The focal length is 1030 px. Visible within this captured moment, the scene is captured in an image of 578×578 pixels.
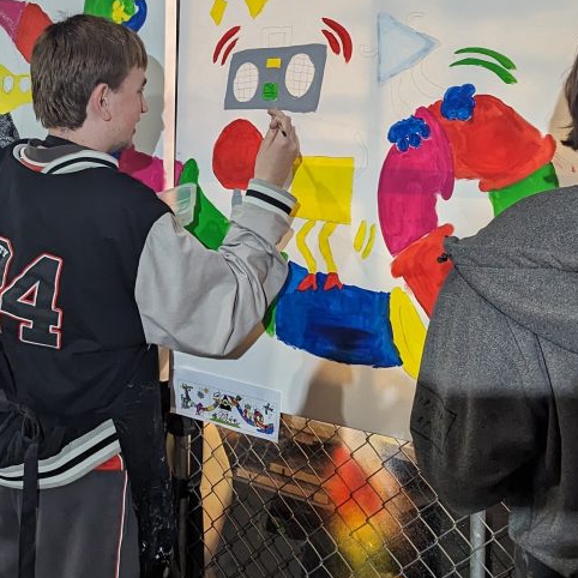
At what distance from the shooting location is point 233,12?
2.16 m

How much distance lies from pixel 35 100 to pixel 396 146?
27.9 inches

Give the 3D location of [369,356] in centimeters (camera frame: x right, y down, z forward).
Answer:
(16, 13, 201)

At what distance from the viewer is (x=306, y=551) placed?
2.91 m

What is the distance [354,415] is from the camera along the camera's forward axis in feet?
6.70

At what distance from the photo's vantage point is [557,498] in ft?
4.22

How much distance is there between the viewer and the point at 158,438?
6.75ft

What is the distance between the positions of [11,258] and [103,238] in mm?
204

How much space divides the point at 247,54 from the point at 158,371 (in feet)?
2.26

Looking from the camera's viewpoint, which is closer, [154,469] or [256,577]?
[154,469]

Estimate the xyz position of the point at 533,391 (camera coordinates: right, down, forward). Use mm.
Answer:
(294, 122, 1255)

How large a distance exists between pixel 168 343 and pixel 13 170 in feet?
1.47

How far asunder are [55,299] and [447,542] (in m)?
1.48

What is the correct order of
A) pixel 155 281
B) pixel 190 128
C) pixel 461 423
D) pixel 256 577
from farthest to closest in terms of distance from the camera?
pixel 256 577 → pixel 190 128 → pixel 155 281 → pixel 461 423

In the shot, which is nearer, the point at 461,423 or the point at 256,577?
the point at 461,423

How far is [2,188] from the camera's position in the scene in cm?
199

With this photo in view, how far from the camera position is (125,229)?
1868mm

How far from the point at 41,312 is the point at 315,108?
0.66 metres

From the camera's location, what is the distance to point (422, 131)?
189 cm

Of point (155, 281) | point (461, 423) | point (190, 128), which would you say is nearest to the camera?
point (461, 423)

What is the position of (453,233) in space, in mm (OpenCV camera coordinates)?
(303, -103, 1884)

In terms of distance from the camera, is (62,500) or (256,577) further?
(256,577)

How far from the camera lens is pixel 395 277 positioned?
197 cm
